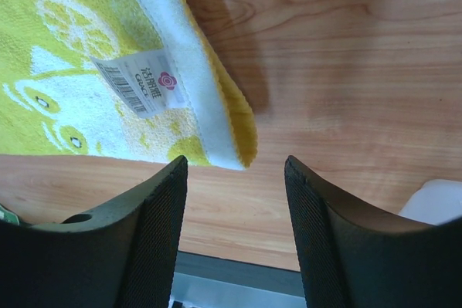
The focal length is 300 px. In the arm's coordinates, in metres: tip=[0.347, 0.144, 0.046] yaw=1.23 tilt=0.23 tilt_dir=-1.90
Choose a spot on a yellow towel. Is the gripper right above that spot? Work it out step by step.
Yellow towel: at (64, 39)
Going straight down, the gripper lands at: (238, 153)
Error right in the image ≈ -0.087 m
Error up in the image ≈ 0.045 m
Image right, in the arm's axes = (cos(yaw), sin(yaw)) = (cos(1.23), sin(1.23)) = (0.334, 0.942)
Image up, in the arm's axes = (-sin(yaw), cos(yaw)) = (-0.942, 0.334)
Move = error right × image right + error up × image up = -0.087 × (0.334, 0.942) + 0.045 × (-0.942, 0.334) = (-0.071, -0.067) m
New position = tip + move = (0.347, 0.144) + (-0.071, -0.067) = (0.276, 0.077) m
Length of the move = √((-0.071)² + (-0.067)²) = 0.098 m
Lined up (within 0.02 m)? 0.098 ≥ 0.02, so no
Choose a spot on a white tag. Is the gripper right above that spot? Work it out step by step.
White tag: at (142, 86)
Going straight down, the gripper lands at: (238, 153)
Error right in the image ≈ -0.047 m
Error up in the image ≈ 0.031 m
Image right, in the arm's axes = (cos(yaw), sin(yaw)) = (cos(1.23), sin(1.23)) = (0.334, 0.942)
Image up, in the arm's axes = (-sin(yaw), cos(yaw)) = (-0.942, 0.334)
Move = error right × image right + error up × image up = -0.047 × (0.334, 0.942) + 0.031 × (-0.942, 0.334) = (-0.045, -0.034) m
New position = tip + move = (0.347, 0.144) + (-0.045, -0.034) = (0.302, 0.110) m
Length of the move = √((-0.045)² + (-0.034)²) = 0.056 m
Lined up (within 0.02 m)? 0.056 ≥ 0.02, so no
